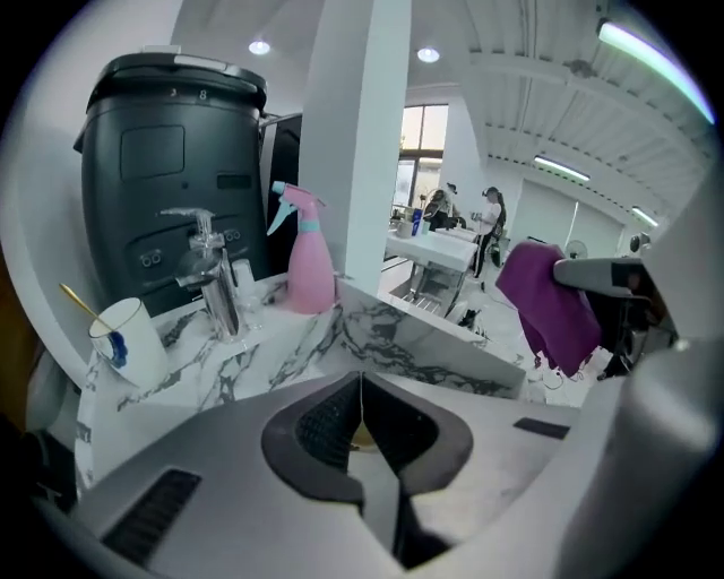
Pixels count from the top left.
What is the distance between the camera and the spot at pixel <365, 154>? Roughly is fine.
14 inches
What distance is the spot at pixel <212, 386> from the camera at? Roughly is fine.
7 inches
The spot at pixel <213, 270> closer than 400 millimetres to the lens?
yes
